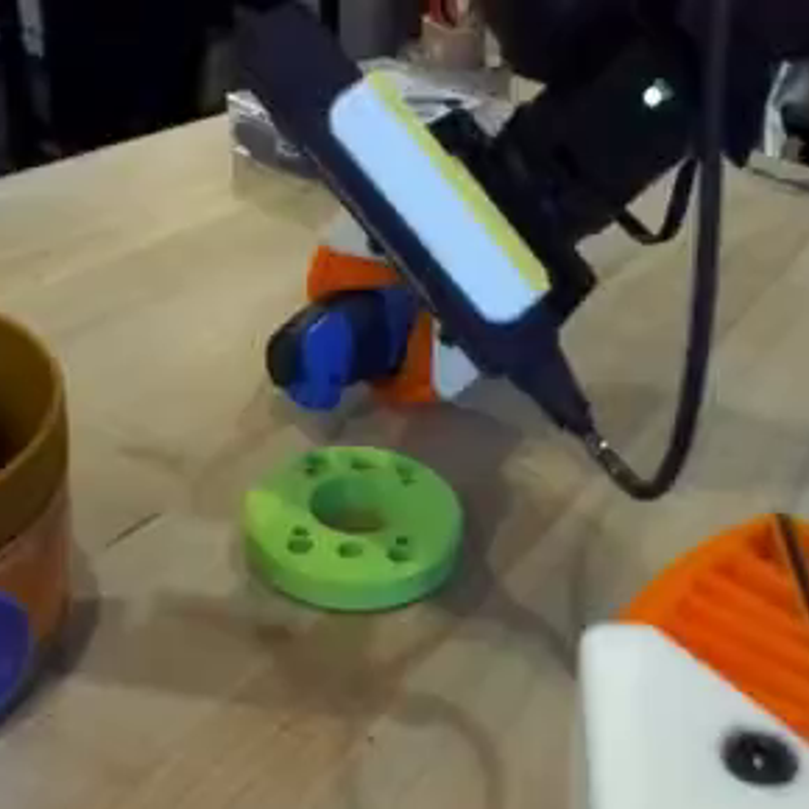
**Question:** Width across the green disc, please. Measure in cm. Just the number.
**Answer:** 8.5

